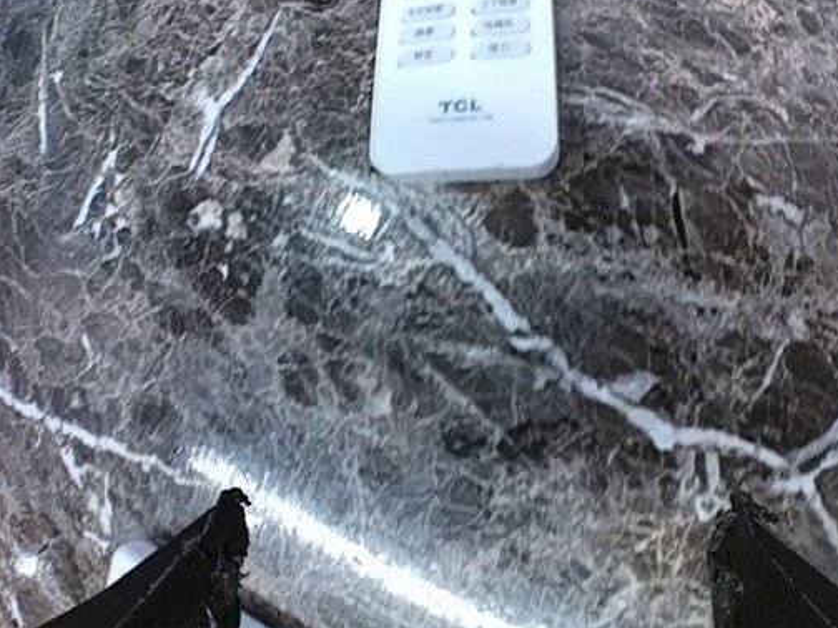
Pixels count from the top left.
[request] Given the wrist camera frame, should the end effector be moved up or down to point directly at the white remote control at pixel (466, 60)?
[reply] up
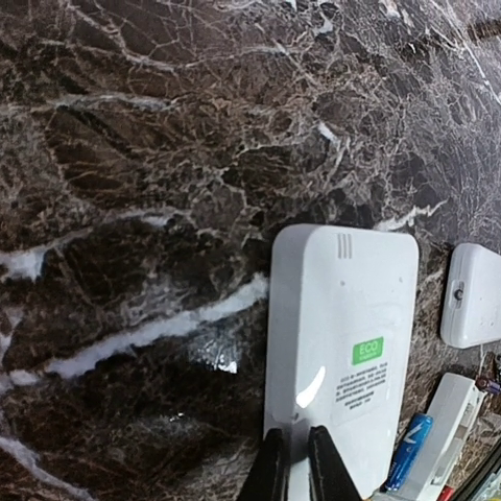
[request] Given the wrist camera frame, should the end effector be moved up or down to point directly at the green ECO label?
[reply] up
